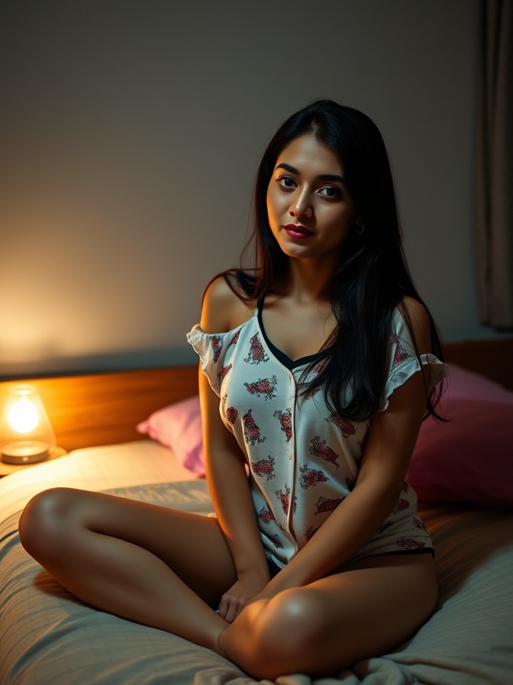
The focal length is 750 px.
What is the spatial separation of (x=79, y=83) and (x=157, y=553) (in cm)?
141

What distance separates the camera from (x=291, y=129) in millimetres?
1383

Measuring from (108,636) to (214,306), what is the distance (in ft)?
2.14

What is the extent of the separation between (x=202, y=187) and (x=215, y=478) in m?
1.14

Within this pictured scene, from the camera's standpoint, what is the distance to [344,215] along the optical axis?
134 cm

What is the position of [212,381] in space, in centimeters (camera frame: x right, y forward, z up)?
(-9, 147, -8)

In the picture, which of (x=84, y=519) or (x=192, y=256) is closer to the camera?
(x=84, y=519)

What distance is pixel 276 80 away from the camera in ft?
7.75

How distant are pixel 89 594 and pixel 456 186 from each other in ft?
6.46

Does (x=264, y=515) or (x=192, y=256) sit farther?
(x=192, y=256)

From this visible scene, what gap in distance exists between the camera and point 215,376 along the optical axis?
147 cm

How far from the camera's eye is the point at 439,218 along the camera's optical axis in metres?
2.66

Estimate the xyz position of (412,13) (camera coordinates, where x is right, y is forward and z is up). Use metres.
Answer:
(0.52, 2.49, 1.10)

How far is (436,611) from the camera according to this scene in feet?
4.46

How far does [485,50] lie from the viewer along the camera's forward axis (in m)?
2.58

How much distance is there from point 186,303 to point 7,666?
52.5 inches

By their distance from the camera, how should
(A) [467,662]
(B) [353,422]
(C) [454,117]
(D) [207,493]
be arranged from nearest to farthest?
(A) [467,662] < (B) [353,422] < (D) [207,493] < (C) [454,117]

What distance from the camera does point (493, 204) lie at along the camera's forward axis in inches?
102

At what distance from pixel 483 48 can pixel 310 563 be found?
2.04 metres

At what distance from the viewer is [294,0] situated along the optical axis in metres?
2.34

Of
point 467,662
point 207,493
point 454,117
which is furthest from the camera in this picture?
point 454,117

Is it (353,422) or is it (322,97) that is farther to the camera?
(322,97)

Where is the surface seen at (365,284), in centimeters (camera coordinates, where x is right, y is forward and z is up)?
(21, 140, 11)
